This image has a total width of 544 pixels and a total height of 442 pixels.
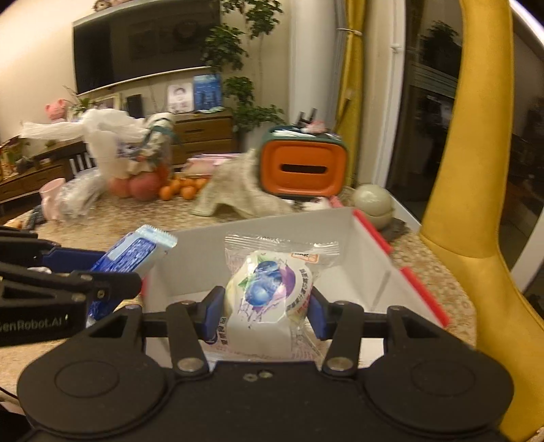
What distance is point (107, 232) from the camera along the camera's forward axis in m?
0.472

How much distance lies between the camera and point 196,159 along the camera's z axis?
0.639 meters

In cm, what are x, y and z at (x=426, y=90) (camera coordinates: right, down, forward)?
(105.5, -93.4, 123.1)

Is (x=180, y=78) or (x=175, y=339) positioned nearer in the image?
(x=175, y=339)

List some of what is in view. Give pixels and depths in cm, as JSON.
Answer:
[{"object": "blueberry snack pack", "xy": [272, 296], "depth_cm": 11.5}, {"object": "orange tissue holder", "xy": [304, 168], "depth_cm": 51.3}]

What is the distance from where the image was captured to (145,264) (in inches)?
6.05

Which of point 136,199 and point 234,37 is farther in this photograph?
point 234,37

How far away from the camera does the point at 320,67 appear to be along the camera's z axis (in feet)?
4.202

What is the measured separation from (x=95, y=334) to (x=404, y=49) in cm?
156.4

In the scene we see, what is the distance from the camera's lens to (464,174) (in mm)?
347

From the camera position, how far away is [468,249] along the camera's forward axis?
1.194 ft

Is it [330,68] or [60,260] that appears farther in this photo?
[330,68]

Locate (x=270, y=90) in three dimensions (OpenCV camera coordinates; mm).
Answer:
(24, -997, 1587)

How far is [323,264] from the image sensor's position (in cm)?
13.3

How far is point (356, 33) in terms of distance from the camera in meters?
1.036

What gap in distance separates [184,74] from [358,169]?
56.53 inches

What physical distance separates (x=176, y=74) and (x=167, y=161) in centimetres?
145.1

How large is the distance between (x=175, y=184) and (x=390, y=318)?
1.920 ft
